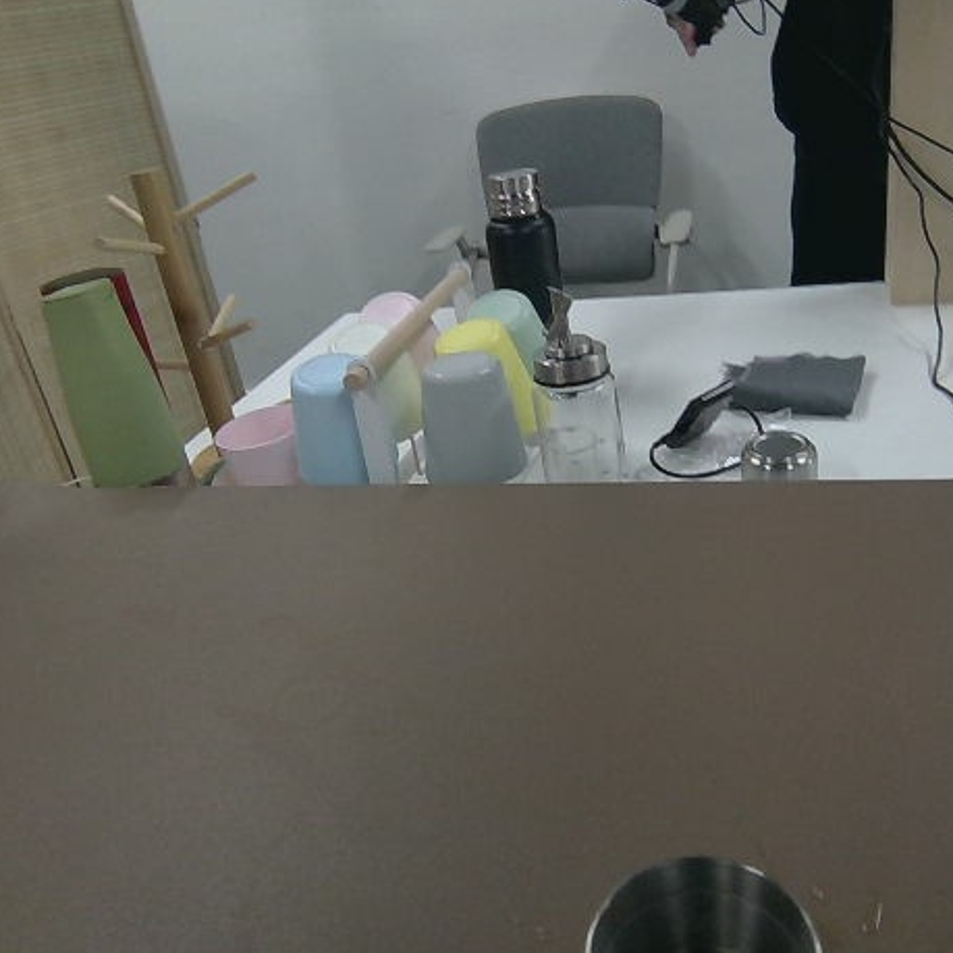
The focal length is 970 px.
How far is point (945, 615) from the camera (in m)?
0.455
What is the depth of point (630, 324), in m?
1.171
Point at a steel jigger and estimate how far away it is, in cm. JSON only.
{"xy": [702, 910], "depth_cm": 33.3}
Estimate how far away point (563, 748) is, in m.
0.409
